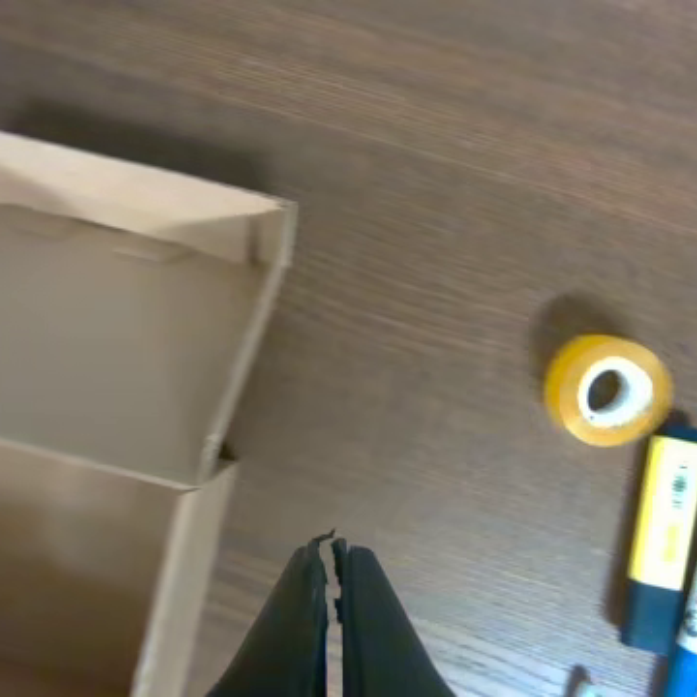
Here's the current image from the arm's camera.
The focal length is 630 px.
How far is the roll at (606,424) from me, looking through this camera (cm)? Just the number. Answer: 32.0
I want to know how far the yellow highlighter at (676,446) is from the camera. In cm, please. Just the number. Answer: 32.1
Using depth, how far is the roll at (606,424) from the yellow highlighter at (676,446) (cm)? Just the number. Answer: 3.9
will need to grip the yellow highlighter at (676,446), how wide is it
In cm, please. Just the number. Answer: 2.7
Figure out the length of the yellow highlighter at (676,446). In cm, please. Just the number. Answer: 11.4
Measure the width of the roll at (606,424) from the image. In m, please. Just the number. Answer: 0.066
